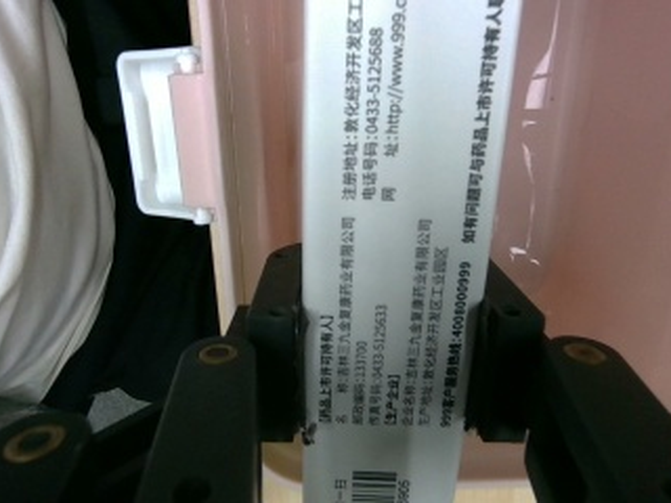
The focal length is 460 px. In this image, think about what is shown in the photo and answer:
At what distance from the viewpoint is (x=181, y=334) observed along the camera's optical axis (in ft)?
1.152

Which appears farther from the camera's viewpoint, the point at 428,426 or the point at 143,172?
the point at 143,172

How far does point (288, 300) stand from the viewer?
3.18 inches

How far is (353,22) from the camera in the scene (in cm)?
6.7

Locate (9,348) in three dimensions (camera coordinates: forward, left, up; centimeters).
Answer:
(25.1, 18.3, -5.5)

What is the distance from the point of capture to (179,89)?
0.103m

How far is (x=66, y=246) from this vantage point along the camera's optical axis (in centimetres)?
25.3

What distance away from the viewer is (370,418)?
0.088 m

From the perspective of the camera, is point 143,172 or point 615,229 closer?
point 143,172

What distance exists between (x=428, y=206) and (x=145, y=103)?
0.094 metres

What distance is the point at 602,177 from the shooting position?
0.684ft

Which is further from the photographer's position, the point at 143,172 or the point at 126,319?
the point at 126,319

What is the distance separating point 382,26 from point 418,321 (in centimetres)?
4.9

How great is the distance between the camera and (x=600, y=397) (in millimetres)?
62

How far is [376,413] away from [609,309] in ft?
0.502

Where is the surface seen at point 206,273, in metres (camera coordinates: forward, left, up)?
(0.343, 0.097, -0.017)

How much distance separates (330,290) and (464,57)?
0.043m

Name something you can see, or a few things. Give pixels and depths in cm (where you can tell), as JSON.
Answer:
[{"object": "white carton", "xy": [397, 210], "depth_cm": 7.6}, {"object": "white latch", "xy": [164, 135]}]
